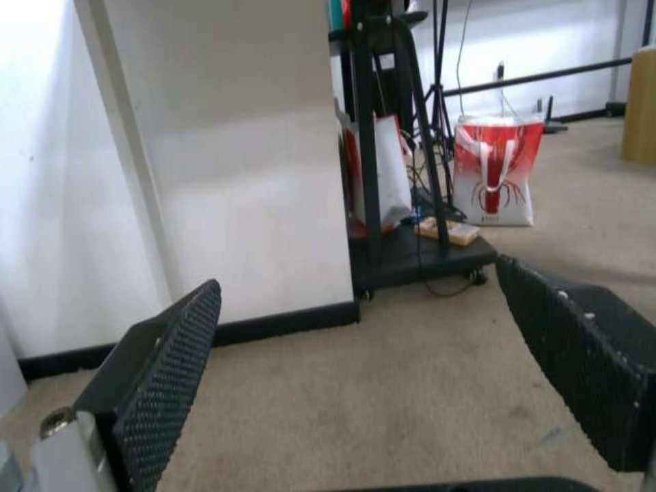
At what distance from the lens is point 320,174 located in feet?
2.687

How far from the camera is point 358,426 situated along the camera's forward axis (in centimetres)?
64.4

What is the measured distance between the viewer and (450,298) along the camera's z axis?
955 mm

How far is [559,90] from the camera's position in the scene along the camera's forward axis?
281.7 cm

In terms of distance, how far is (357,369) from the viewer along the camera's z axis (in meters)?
0.774

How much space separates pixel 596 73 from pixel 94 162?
3.595m

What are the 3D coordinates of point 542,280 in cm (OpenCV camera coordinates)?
(6.2, 0.6, 9.7)

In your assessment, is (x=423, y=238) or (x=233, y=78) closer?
(x=233, y=78)

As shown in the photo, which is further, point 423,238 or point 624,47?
point 624,47

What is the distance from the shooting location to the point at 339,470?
57.4 centimetres

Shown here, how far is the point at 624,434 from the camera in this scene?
0.071 meters

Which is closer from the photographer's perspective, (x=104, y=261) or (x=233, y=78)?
(x=233, y=78)

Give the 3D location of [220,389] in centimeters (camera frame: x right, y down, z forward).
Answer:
(-26.2, 24.0, 79.1)

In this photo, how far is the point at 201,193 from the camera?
81.3cm

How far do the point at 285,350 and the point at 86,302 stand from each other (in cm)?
54.0

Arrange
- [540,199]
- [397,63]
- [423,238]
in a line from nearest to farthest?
[423,238]
[540,199]
[397,63]

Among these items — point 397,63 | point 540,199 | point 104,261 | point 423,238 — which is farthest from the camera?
point 397,63

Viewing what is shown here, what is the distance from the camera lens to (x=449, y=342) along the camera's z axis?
80.2 cm

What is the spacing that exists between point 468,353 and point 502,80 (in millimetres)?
2649

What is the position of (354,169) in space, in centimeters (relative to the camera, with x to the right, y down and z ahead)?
(8.1, -20.9, 108.9)

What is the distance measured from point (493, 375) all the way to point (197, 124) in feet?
2.548

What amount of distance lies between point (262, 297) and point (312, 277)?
0.471ft

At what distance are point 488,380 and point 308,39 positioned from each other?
0.671 m
